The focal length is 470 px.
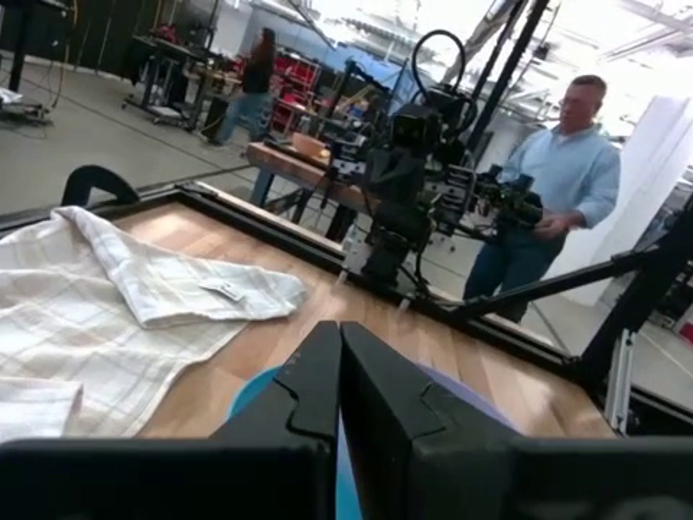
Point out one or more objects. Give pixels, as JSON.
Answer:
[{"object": "person", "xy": [555, 182]}]

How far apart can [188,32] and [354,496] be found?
5.342 metres

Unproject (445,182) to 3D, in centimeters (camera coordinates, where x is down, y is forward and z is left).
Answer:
(-9.2, 57.4, -11.7)

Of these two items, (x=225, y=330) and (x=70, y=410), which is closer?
(x=70, y=410)

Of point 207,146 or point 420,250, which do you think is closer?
point 420,250

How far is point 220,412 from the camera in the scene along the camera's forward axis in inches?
14.24

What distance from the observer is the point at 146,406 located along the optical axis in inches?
12.75

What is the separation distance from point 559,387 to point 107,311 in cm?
64.5

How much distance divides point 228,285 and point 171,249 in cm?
11.7

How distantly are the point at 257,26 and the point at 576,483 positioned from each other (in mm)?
5534

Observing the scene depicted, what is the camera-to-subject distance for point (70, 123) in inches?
162.78

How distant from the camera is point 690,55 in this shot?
4039 millimetres

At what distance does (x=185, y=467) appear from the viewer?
0.033 meters

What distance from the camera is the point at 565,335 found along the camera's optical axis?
3856 millimetres

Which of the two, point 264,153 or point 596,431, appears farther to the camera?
point 264,153

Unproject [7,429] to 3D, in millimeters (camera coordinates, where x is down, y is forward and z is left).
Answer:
(97, 247, 193)

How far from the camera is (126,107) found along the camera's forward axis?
5160 mm

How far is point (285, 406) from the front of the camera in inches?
2.52
